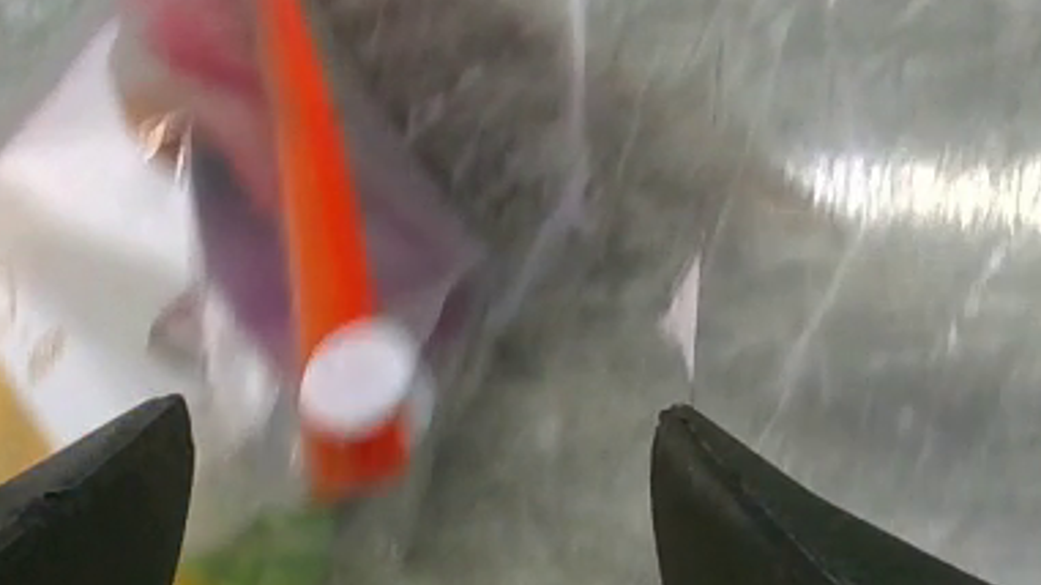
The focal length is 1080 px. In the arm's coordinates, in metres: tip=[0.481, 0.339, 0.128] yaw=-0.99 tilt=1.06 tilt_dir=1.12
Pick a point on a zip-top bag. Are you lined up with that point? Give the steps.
Zip-top bag: at (53, 261)
Going straight down, the gripper lands at: (414, 428)
Error right in the image ~ -0.071 m
Error up in the image ~ 0.024 m
Image right, in the arm's axes = (cos(yaw), sin(yaw)) = (cos(-0.99), sin(-0.99)) = (0.549, -0.836)
Image up, in the arm's axes = (-sin(yaw), cos(yaw)) = (0.836, 0.549)
Move = error right * image right + error up * image up = -0.071 * (0.549, -0.836) + 0.024 * (0.836, 0.549) = (-0.019, 0.073) m
Target = tip + move = (0.481, 0.339) + (-0.019, 0.073) = (0.462, 0.412) m
Length of the move = sqrt((-0.019)**2 + 0.073**2) = 0.075 m
Lined up (within 0.02 m)? 0.075 >= 0.02, so no
